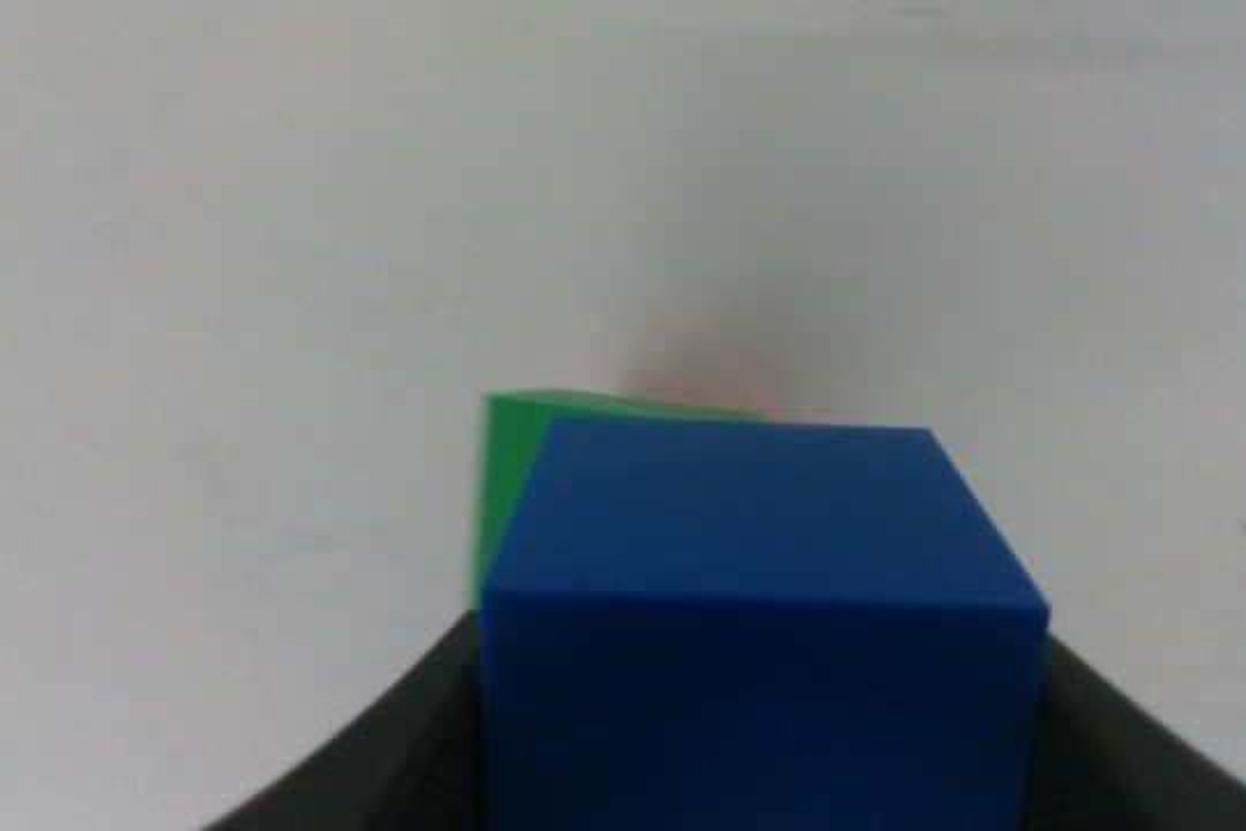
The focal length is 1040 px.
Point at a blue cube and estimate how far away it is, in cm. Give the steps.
Location: (767, 608)
Edges: (483, 624), (1046, 624)
Size in pixels = 1046 - 483 = 563 px
True size ≈ 5.1 cm
Distance = focal length × true size / size in pixels = 1040 × 5.1 / 563 = 9.4 cm
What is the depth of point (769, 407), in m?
0.286
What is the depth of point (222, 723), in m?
0.307
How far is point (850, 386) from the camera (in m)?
0.284
